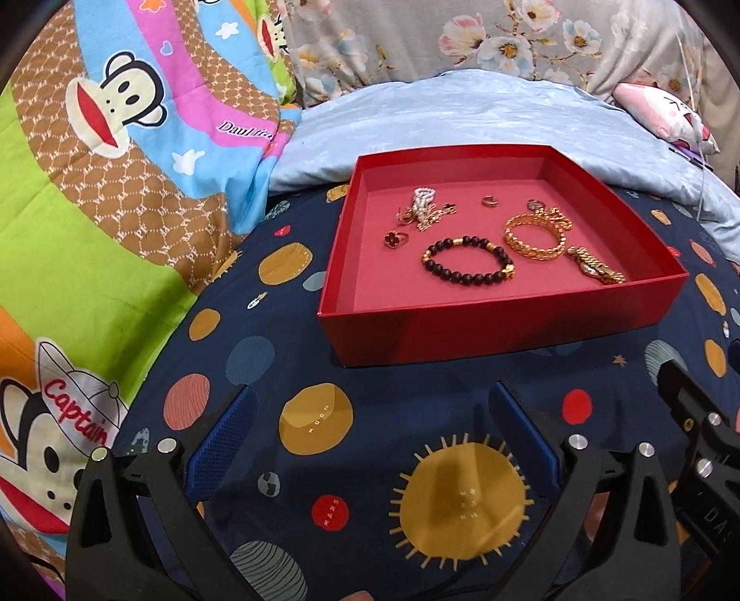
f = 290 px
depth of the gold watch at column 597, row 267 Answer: 16.9 centimetres.
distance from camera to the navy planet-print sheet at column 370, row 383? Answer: 15.9 centimetres.
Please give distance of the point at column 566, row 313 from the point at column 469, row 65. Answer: 109.4 centimetres.
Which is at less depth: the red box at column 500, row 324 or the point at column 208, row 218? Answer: The red box at column 500, row 324.
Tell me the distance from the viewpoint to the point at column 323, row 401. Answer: 15.6 centimetres.
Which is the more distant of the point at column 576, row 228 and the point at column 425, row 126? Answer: The point at column 425, row 126.
